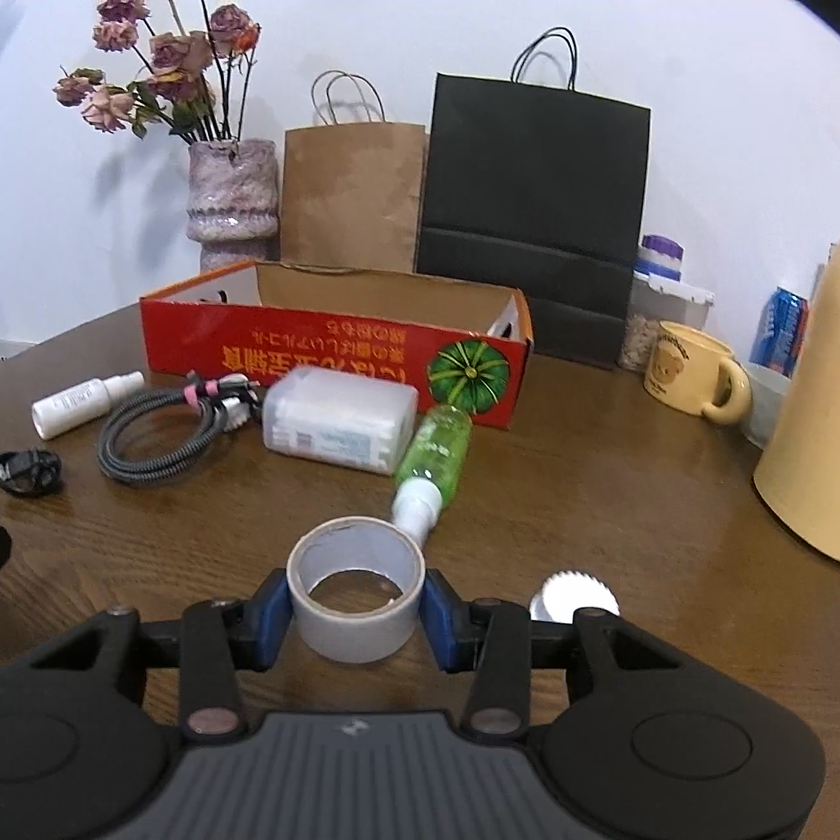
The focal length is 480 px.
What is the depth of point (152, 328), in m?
0.391
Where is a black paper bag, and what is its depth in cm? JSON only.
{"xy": [536, 176], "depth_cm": 43.9}
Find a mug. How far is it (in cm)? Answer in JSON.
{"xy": [687, 371], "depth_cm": 40.5}
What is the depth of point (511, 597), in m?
0.212
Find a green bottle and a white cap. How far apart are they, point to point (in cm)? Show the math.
Green bottle: pixel (432, 464), depth ≈ 25.3 cm
White cap: pixel (418, 500), depth ≈ 23.1 cm
Difference in the image plane ≈ 2.0 cm
Depth difference = 25.3 - 23.1 = 2.2 cm
Distance = sqrt(difference in the image plane^2 + depth difference^2) = sqrt(2.0^2 + 2.2^2) = 3.0 cm
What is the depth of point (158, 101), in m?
0.528
